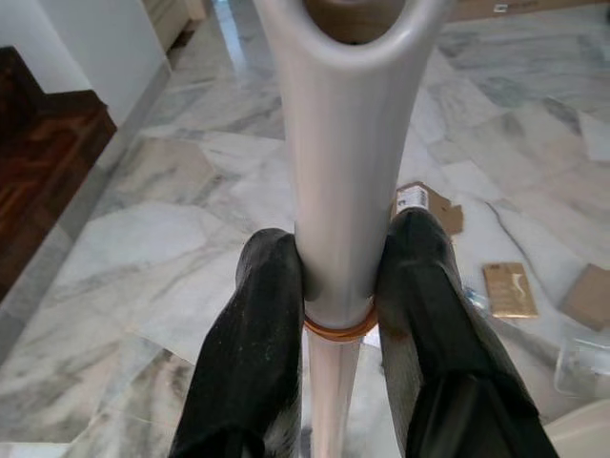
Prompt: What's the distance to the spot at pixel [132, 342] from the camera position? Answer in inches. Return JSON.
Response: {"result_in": 36.3}

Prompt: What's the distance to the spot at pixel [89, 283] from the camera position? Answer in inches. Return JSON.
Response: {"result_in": 41.7}

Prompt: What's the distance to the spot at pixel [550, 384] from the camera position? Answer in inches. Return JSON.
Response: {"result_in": 28.9}

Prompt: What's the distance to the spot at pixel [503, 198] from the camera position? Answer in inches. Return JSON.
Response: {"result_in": 40.8}

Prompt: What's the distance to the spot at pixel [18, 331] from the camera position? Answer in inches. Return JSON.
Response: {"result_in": 38.5}

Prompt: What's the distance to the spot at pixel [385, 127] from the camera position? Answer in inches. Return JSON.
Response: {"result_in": 2.4}

